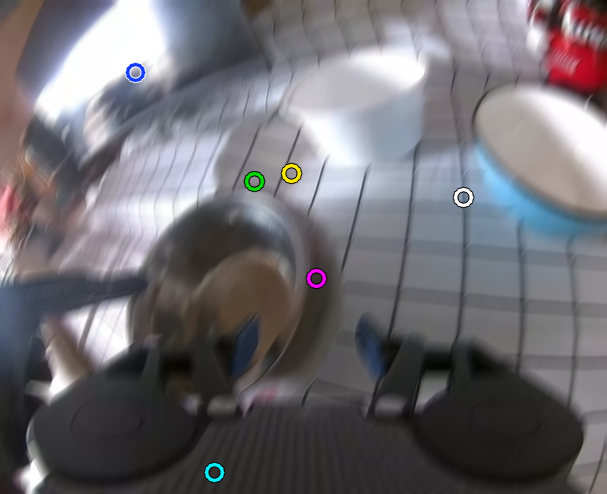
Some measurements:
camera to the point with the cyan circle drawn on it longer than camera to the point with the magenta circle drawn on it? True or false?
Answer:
false
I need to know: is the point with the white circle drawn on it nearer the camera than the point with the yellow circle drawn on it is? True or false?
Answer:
true
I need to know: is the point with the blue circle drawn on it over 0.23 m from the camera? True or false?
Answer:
true
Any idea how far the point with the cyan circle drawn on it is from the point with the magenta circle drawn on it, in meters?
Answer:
Roughly 0.104 m in a straight line.
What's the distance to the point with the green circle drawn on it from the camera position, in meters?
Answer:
About 0.304 m.
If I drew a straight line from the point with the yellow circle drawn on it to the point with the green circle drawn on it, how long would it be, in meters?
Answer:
Straight line: 0.041 m.
